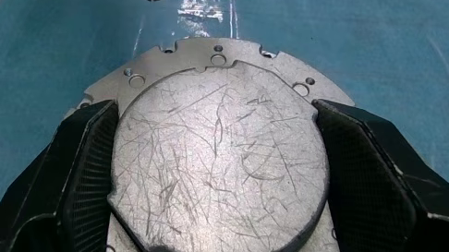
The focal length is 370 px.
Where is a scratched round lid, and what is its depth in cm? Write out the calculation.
Location: (221, 170)
Edge pixels: (117, 130), (326, 187)
Apparent size = √((326 - 117)² + (187 - 130)²) = 217 px
Actual size ≈ 5.0 cm
Distance = focal length × actual size / apparent size = 370 × 5.0 / 217 = 8.5 cm
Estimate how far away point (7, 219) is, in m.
0.061
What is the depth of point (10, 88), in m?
0.172
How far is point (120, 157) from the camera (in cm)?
8.6
